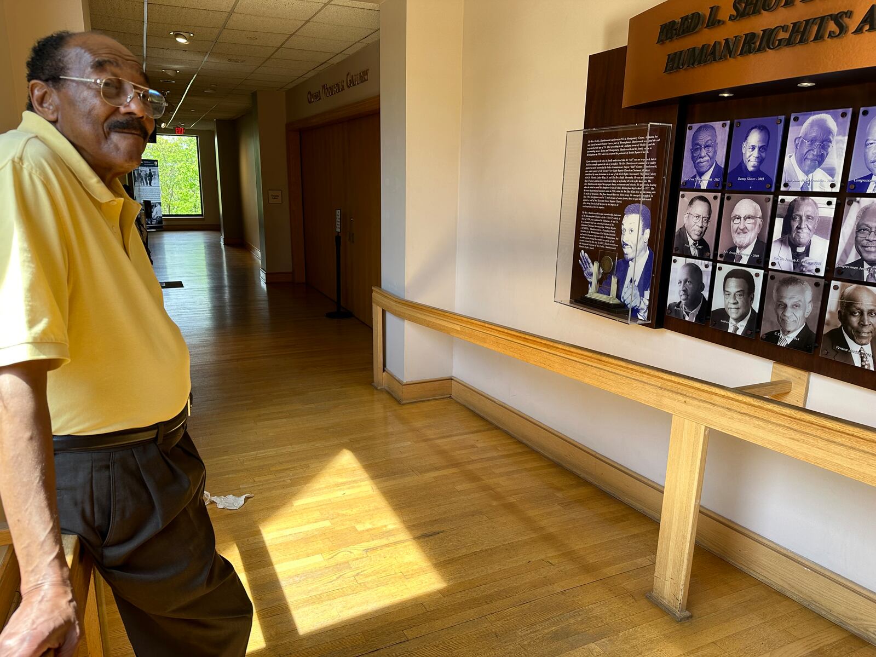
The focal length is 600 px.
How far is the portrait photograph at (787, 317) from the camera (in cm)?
235.0
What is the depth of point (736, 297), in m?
2.55
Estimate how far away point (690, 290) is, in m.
2.76
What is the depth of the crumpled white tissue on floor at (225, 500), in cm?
322.1
